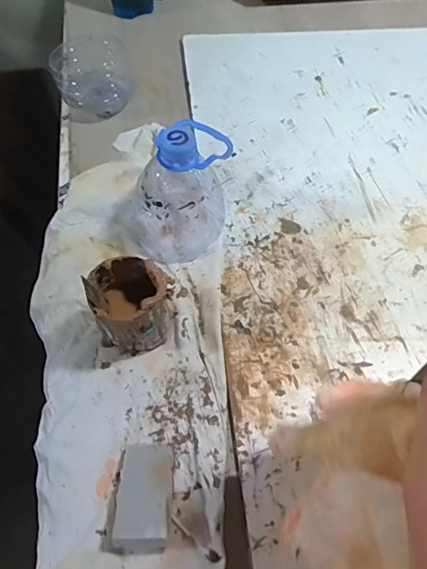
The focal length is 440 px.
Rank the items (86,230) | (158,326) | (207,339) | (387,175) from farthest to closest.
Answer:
1. (387,175)
2. (86,230)
3. (207,339)
4. (158,326)

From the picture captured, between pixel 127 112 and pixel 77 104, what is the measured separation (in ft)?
0.221

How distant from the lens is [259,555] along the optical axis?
0.325 m

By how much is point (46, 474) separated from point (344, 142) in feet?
1.713

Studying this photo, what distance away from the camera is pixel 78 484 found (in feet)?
1.151

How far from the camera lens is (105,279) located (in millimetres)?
397

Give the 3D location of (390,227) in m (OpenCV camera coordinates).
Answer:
(0.204, -0.066, 0.510)

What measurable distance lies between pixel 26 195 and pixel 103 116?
3.272 feet

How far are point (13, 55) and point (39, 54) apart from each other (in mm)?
67

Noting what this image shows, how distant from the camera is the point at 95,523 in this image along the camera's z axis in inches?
13.07

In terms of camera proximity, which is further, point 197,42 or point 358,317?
point 197,42

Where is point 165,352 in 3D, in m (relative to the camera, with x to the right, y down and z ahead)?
(-0.045, 0.063, 0.415)

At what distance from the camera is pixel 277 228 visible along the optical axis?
0.504 metres

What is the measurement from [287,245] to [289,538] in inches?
11.35

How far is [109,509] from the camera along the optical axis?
33.6 centimetres

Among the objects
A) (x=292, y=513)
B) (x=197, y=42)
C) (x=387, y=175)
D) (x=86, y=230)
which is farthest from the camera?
(x=197, y=42)

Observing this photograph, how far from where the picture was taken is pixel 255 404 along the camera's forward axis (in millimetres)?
388

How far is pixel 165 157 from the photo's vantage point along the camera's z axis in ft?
1.304

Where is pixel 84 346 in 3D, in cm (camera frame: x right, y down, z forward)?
(-12.1, 5.9, 41.8)

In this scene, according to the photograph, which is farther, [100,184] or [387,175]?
[387,175]

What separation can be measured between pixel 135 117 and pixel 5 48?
0.834 m

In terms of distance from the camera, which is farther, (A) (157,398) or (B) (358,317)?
(B) (358,317)

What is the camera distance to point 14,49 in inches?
47.59
